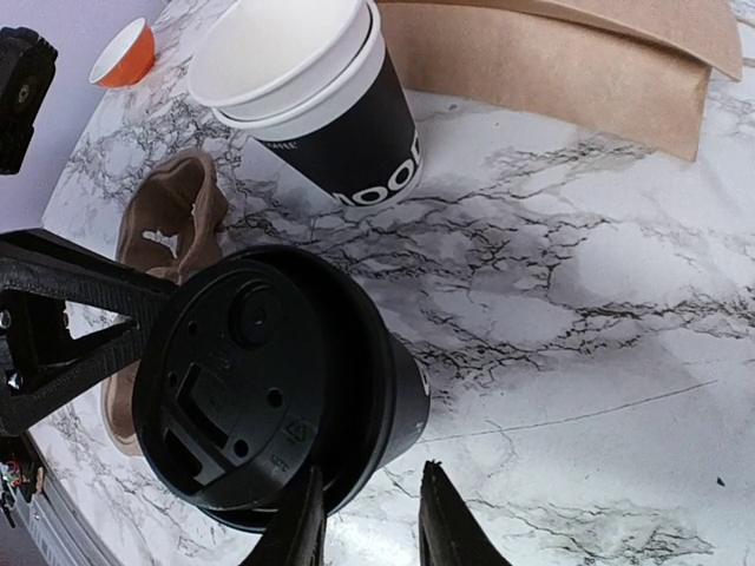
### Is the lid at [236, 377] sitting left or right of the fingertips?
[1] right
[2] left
2

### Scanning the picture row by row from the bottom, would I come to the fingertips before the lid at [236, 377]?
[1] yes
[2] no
1

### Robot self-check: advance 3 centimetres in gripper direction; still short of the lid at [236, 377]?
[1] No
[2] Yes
1

